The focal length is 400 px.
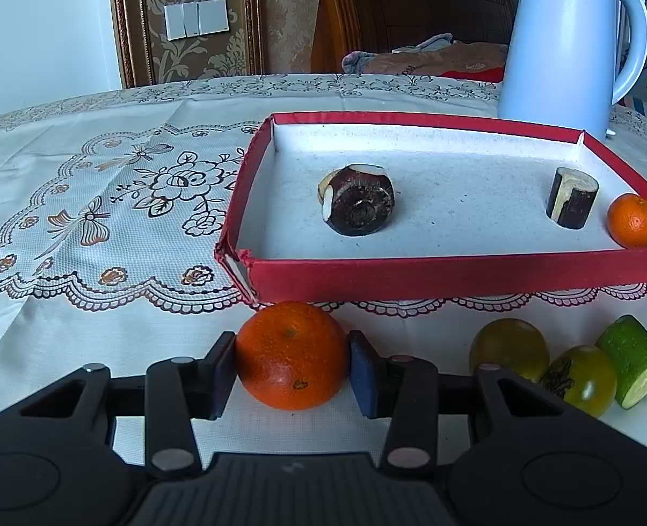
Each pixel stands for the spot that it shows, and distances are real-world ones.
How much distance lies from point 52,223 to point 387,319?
25.0cm

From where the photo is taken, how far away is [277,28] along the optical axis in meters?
1.066

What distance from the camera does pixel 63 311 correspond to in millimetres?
184

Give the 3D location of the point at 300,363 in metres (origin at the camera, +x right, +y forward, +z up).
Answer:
(-0.007, 0.130, -0.033)

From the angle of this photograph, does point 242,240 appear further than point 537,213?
No

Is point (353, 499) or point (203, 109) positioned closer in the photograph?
point (353, 499)

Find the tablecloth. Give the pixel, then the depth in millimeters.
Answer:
[44,231], 244 millimeters

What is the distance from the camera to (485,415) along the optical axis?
0.252ft

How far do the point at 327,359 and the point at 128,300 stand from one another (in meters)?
0.121

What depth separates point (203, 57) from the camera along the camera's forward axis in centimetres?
89.6

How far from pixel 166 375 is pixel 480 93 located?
0.611 m

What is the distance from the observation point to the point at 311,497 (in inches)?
2.08

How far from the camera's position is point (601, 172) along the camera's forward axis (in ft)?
1.018

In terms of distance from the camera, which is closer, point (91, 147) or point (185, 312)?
point (185, 312)

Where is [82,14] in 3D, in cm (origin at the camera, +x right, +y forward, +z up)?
(-52.7, 65.0, 55.3)

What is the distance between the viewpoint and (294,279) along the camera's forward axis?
0.587 feet

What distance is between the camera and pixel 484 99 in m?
0.527

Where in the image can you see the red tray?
[457, 270]

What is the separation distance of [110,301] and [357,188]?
0.149m
